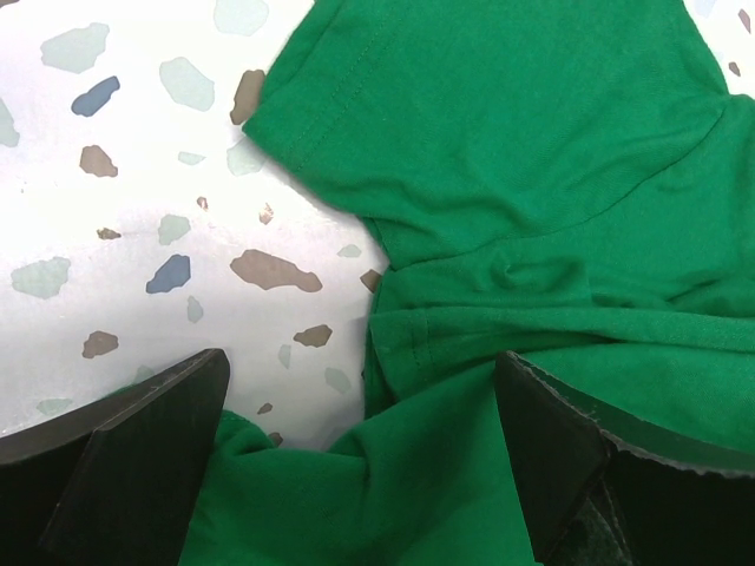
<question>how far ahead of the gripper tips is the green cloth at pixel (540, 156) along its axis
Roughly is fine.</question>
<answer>Still 0.09 m.</answer>
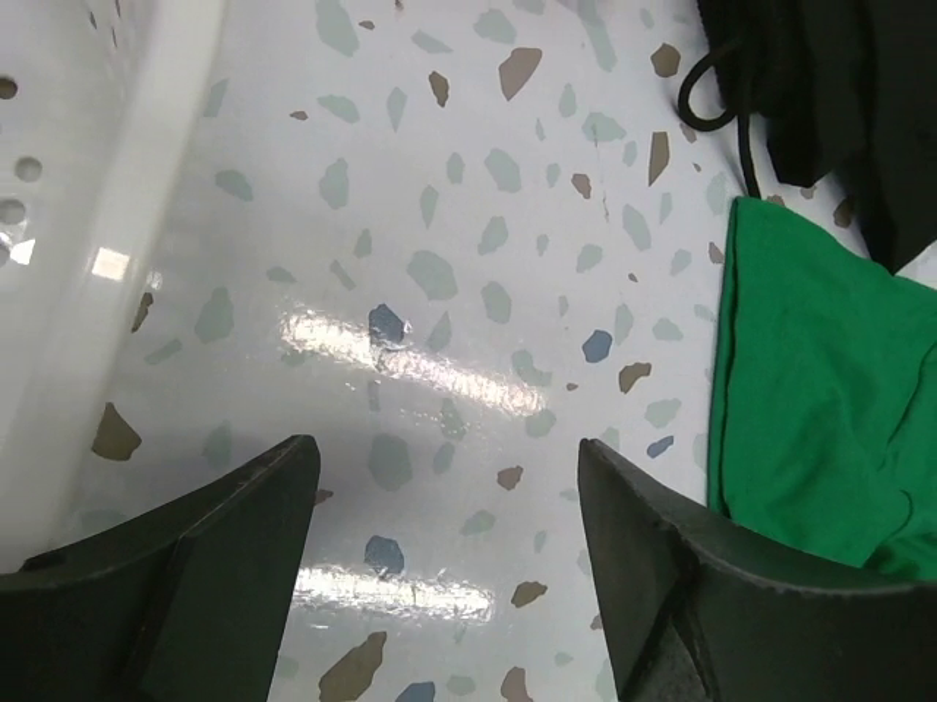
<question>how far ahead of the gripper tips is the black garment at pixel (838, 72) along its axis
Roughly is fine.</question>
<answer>Still 0.17 m.</answer>
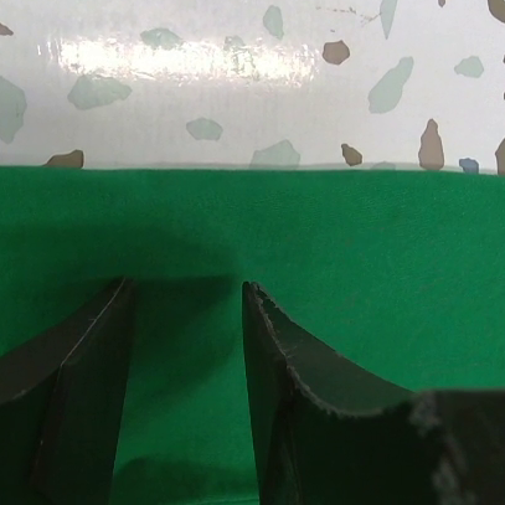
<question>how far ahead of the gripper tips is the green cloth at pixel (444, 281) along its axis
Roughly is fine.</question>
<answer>Still 0.02 m.</answer>
